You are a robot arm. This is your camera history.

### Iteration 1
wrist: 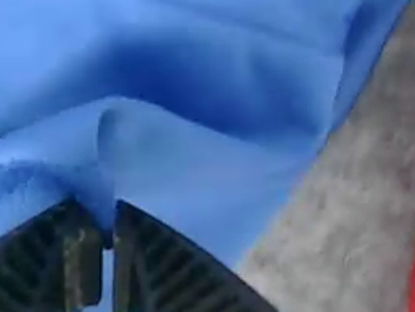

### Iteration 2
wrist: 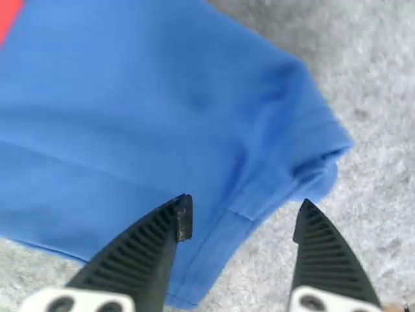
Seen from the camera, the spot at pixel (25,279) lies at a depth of 0.24 meters.
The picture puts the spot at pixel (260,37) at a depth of 0.16 meters.
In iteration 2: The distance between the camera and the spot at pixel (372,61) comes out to 0.17 meters.
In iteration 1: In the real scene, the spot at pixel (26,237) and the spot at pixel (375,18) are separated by 0.08 meters, point to point.
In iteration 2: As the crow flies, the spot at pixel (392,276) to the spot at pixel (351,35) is 0.19 meters.
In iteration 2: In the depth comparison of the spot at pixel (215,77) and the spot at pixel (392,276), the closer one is the spot at pixel (215,77).
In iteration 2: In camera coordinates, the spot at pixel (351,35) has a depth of 0.16 meters.
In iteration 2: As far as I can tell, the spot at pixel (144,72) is 0.17 meters from the camera.
